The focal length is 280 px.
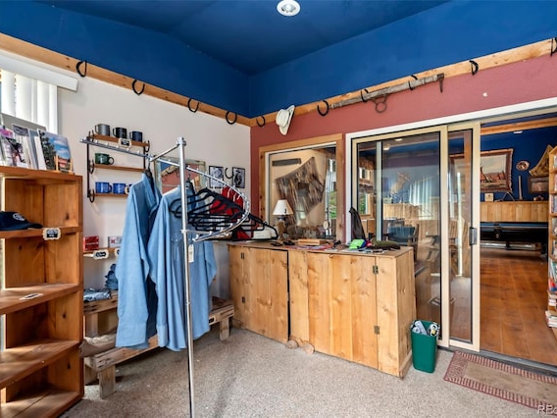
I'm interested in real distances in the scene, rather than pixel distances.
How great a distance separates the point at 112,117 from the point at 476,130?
3292 millimetres

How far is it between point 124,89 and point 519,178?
29.4 ft

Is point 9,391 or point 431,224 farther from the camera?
point 431,224

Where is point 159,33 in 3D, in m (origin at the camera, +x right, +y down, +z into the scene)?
(-1.24, -1.83, 2.98)

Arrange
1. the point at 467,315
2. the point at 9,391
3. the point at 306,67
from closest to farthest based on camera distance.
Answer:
the point at 9,391
the point at 467,315
the point at 306,67

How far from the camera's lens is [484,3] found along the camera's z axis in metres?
2.36

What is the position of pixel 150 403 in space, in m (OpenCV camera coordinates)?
(-0.87, 1.33, 1.96)

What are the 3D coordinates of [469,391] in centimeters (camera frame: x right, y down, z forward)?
(138, 131, 198)

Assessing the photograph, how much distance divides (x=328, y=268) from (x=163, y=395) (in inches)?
62.3

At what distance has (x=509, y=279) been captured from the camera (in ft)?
15.6

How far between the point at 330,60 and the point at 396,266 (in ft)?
8.10

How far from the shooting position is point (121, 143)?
8.46 feet

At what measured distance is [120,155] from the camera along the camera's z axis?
2649 millimetres

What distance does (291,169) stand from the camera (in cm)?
369

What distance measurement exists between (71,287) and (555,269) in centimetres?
447

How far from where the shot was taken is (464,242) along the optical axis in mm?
2605

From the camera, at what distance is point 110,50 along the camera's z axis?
264 cm

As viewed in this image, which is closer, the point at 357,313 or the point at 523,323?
the point at 357,313

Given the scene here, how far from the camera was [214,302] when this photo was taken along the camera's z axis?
3.05 metres

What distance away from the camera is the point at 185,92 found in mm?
3253

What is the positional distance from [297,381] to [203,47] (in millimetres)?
3525

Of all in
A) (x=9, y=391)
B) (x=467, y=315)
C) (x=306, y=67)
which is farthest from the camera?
(x=306, y=67)
